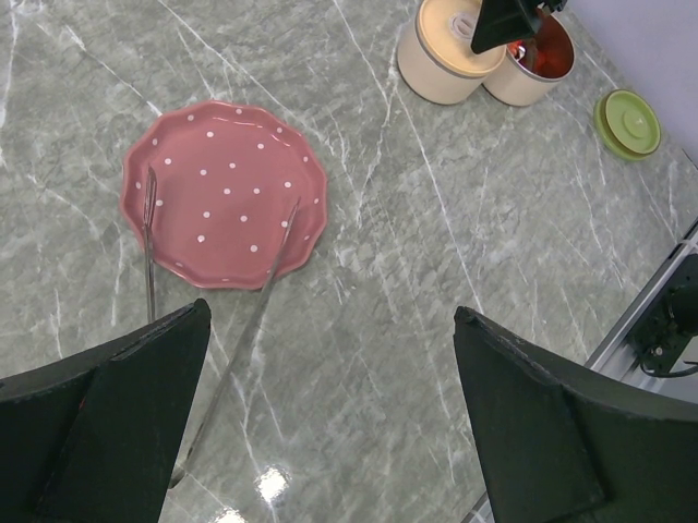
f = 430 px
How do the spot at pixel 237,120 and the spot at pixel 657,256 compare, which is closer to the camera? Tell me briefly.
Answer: The spot at pixel 237,120.
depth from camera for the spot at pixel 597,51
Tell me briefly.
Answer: It's 673 millimeters away.
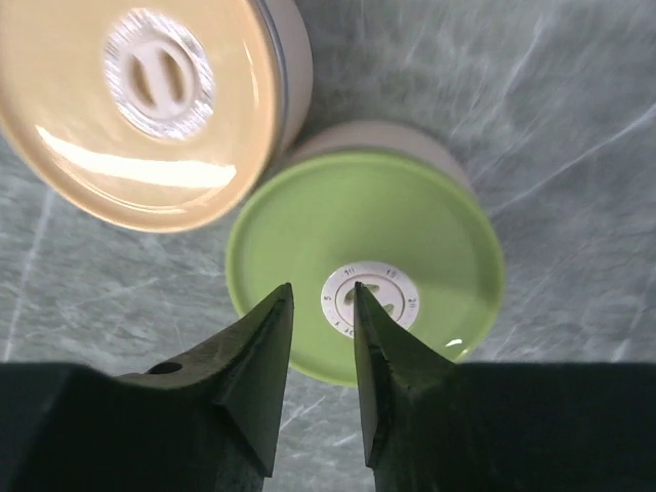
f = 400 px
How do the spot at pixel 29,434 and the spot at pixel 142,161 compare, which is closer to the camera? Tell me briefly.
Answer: The spot at pixel 29,434.
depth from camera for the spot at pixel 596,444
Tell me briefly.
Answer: It's 30 millimeters away.
